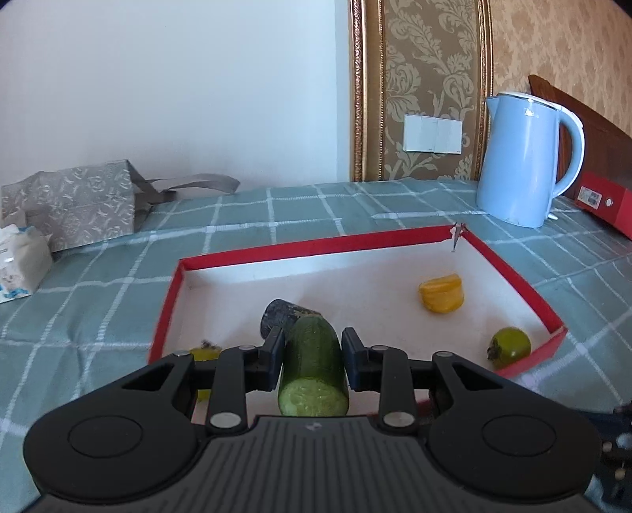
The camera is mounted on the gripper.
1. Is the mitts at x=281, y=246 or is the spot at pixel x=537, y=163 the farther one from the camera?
I can't spot any mitts.
